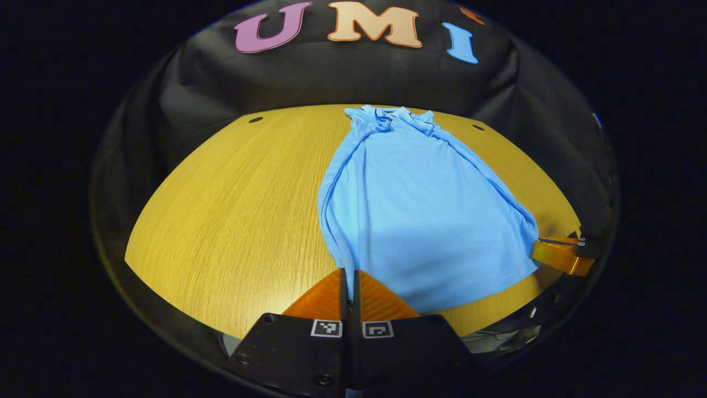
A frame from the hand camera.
How much extra distance from the camera does the spot at (415, 82) have compared with the spot at (375, 182)?
A) 52 centimetres B) 35 centimetres C) 24 centimetres D) 78 centimetres
C)
Say how much deeper the spot at (390, 170) sits than the spot at (326, 320).
A) 19 centimetres B) 35 centimetres C) 67 centimetres D) 127 centimetres
A)
I need to know which is nearer the camera, the spot at (219, 168) or the spot at (412, 216).
A) the spot at (412, 216) B) the spot at (219, 168)
A)
Find the depth of the spot at (357, 169).
A) 7 centimetres B) 25 centimetres C) 13 centimetres
B)
